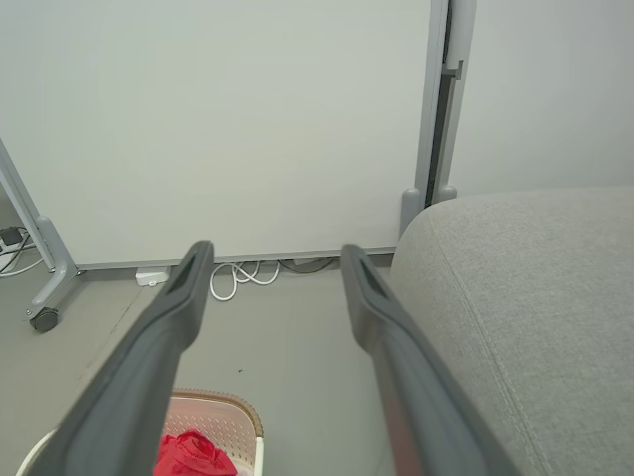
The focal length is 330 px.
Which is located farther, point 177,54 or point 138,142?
point 138,142

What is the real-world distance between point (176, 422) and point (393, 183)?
25.13 inches

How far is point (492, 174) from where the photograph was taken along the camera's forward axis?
30.01 inches

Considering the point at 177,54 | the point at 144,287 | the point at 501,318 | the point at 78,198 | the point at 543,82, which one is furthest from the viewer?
the point at 144,287

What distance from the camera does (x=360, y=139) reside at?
0.71 m

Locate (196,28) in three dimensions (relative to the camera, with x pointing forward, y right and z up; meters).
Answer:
(0.574, -0.225, 0.395)

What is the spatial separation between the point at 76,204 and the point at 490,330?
0.92 m

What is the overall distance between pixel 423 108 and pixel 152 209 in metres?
0.67

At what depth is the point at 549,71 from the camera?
25.43 inches

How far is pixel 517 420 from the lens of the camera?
0.24m

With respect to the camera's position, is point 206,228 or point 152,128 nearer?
point 152,128

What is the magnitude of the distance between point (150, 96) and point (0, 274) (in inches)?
36.28

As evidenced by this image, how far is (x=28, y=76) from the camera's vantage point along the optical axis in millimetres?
596

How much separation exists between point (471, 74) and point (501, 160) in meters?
0.21

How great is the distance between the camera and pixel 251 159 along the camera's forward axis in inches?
28.32

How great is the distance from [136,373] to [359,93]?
0.68 meters

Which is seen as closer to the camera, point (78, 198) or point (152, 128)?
point (152, 128)

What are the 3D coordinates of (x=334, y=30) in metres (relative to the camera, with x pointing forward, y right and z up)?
(0.592, 0.032, 0.382)

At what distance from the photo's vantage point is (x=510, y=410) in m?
0.24

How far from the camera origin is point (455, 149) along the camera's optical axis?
2.386ft

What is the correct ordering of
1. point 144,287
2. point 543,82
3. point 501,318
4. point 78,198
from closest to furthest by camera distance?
point 501,318
point 543,82
point 78,198
point 144,287

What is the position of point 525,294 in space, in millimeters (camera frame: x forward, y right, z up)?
(312, 189, -51)

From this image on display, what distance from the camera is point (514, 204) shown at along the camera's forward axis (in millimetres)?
450
